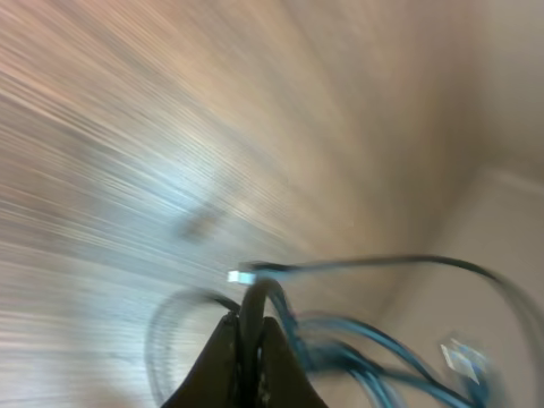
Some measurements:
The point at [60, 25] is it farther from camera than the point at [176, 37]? No
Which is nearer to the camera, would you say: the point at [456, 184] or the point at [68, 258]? Closer: the point at [68, 258]
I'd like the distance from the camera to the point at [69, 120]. The camera is 21.2 cm from the point at [69, 120].
